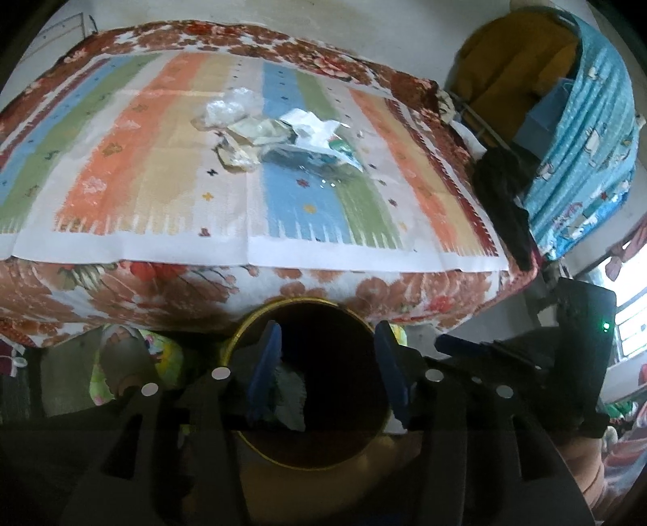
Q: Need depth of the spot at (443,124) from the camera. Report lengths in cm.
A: 101.1 cm.
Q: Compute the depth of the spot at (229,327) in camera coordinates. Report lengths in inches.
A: 14.0 in.
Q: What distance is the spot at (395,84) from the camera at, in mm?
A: 991 mm.
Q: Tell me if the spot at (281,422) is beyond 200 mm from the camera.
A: Yep.
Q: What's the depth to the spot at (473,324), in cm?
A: 132.6 cm.
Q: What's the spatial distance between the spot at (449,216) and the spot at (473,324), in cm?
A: 109.8 cm.
